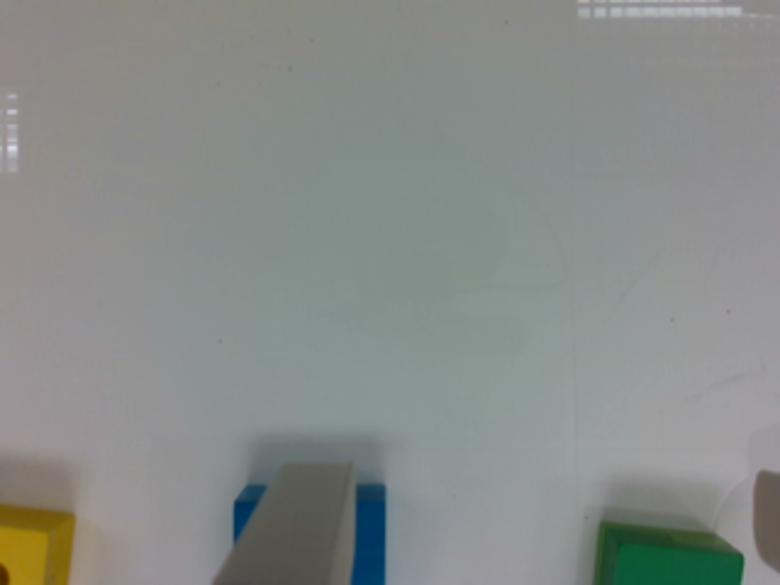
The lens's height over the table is 14.7 in.
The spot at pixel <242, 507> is 1.1 in above the table.
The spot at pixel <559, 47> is 0.0 in above the table.
